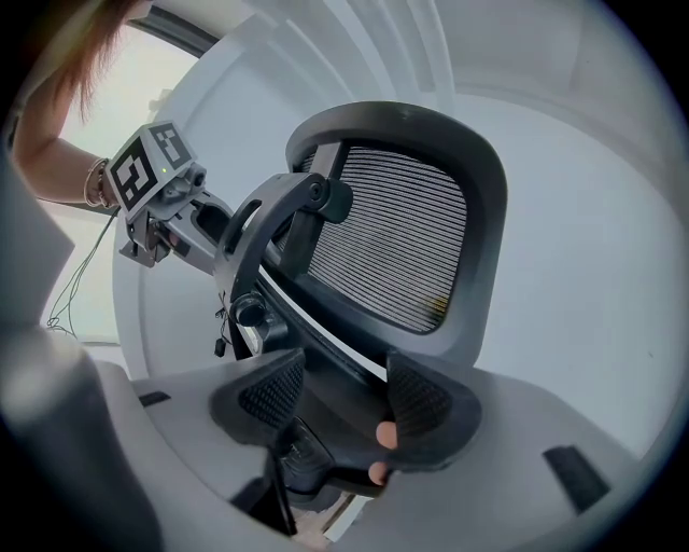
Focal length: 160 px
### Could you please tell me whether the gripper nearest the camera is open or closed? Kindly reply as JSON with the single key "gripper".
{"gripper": "open"}

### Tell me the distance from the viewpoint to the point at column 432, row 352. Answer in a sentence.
The z-distance from the camera to the point at column 432, row 352 is 9.6 centimeters.

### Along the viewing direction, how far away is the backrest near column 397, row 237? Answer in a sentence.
The depth of the backrest near column 397, row 237 is 11.2 centimeters.

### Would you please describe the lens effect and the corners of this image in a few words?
Fisheye distortion with dark corners

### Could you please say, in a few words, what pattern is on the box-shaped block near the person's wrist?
Black-and-white square markers

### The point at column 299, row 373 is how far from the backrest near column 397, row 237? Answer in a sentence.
A straight line from the backrest near column 397, row 237 to the point at column 299, row 373 would be 11.0 centimeters long.

